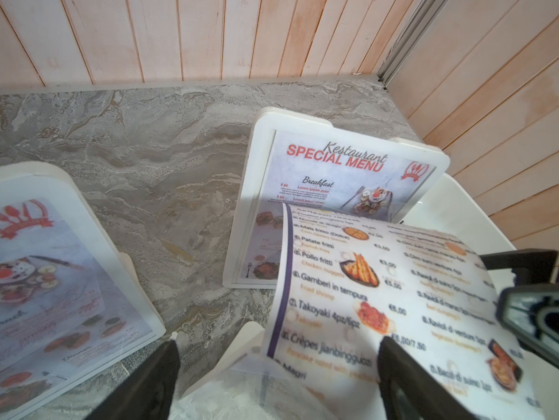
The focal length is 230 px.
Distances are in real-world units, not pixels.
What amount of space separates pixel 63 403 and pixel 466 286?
1.139 feet

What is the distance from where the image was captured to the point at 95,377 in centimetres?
22.6

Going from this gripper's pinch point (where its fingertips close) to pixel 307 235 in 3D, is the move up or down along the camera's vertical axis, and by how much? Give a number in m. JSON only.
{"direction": "up", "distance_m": 0.037}

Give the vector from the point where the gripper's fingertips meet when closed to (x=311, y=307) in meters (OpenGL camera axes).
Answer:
(0.016, 0.009, -0.016)

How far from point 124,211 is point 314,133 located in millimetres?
267

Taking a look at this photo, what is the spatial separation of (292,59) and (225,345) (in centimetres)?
52.0

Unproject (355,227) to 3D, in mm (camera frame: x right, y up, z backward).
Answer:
(53, -12, -165)

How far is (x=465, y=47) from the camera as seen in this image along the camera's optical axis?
1.688 feet

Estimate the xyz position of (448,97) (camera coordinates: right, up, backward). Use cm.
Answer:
(39.8, 24.8, -56.0)

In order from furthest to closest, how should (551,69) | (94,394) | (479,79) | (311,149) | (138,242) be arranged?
(479,79) → (551,69) → (138,242) → (94,394) → (311,149)

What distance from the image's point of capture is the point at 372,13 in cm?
51.1

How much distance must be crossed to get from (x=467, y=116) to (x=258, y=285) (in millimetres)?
591

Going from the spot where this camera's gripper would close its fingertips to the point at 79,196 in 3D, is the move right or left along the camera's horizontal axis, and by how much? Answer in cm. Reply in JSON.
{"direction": "left", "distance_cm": 9.3}

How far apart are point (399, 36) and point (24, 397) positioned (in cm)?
84.5

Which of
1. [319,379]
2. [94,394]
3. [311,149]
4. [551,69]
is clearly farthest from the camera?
[551,69]

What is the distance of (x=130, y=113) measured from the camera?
0.364m

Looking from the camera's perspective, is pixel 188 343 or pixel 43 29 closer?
pixel 188 343

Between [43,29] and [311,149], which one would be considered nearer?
[311,149]

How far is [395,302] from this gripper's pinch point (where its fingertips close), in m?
0.071

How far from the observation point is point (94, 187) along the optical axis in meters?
0.302

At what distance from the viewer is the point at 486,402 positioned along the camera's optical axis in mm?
105

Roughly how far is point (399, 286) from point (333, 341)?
0.059m

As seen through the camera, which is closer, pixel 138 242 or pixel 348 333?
pixel 348 333

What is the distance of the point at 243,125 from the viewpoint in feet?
1.381

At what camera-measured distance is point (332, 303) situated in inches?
4.52

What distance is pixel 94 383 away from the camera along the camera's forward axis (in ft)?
0.735

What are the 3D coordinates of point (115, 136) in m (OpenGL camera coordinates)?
(-0.238, 0.100, -0.341)
